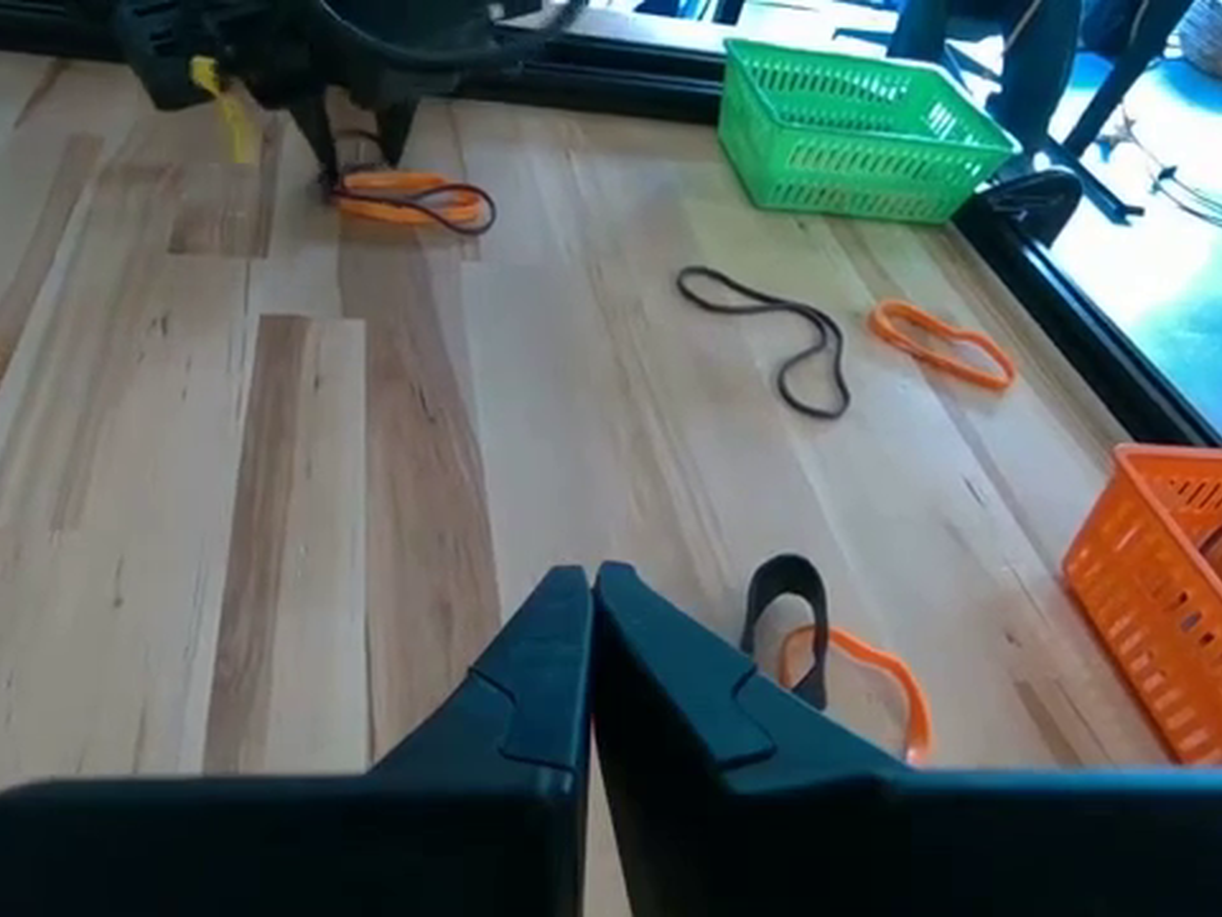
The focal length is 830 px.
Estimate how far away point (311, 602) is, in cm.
26.2
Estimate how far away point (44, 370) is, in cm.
30.7
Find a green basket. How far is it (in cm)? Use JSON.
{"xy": [856, 138], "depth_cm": 44.4}
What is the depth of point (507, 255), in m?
0.409
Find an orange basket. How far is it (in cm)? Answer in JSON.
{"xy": [1220, 666], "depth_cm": 25.5}
